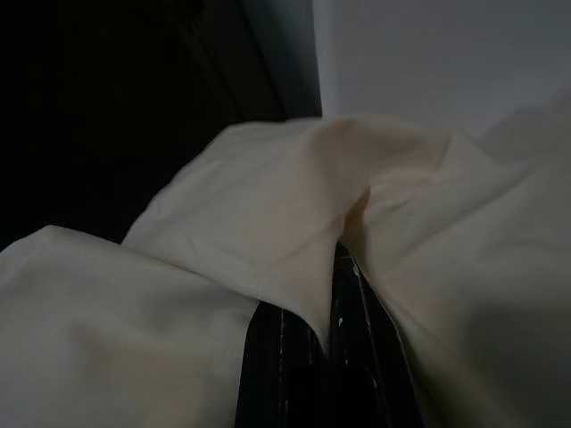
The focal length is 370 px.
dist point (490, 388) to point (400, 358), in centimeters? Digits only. 2.5
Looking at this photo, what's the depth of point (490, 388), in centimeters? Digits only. 7.4
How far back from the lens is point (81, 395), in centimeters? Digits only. 8.7
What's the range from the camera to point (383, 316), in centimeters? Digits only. 7.1
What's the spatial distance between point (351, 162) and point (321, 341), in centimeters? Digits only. 5.6
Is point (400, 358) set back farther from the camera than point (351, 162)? No.
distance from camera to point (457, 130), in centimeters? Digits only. 11.0
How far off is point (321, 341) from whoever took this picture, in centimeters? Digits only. 7.0
